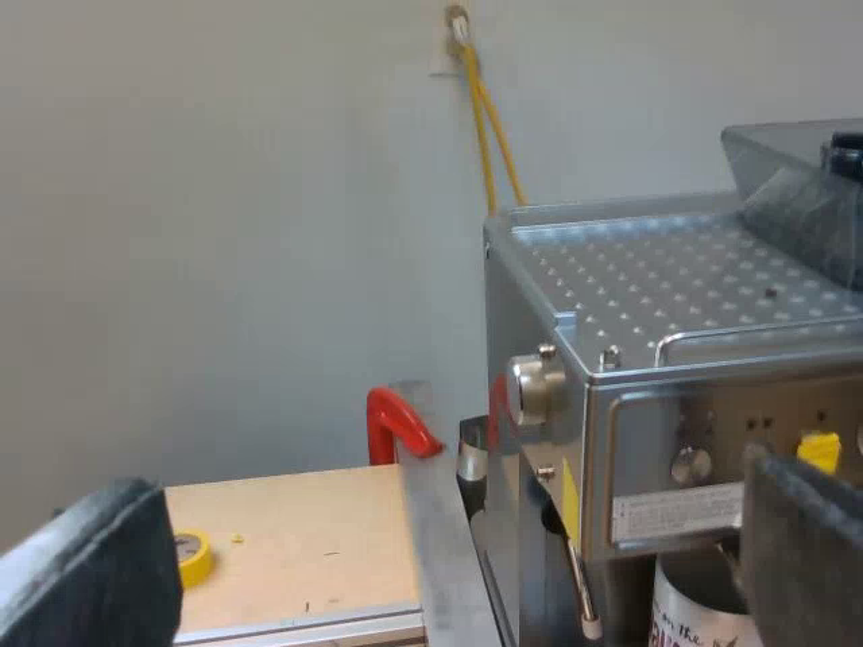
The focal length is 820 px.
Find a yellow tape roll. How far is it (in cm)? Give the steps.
Location: (193, 558)
Edges: (193, 531), (199, 584)
Size in pixels = sqrt((199 - 193)^2 + (584 - 531)^2) = 53 px
Real size ≈ 4.9 cm
Distance = focal length * real size / size in pixels = 820 * 4.9 / 53 = 75.8 cm
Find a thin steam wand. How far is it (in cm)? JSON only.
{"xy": [576, 581], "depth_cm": 53.1}
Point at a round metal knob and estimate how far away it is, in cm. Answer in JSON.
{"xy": [536, 386], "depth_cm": 41.8}
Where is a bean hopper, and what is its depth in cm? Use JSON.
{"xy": [809, 188], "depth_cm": 44.9}
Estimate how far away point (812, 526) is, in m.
0.098
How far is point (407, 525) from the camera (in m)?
0.710
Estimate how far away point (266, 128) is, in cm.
80.6
